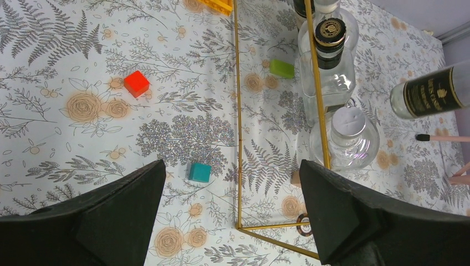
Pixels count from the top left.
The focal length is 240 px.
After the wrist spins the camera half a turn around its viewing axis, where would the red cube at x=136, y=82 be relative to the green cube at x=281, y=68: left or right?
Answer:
right
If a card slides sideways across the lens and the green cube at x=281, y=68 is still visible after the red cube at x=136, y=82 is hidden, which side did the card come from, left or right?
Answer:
left
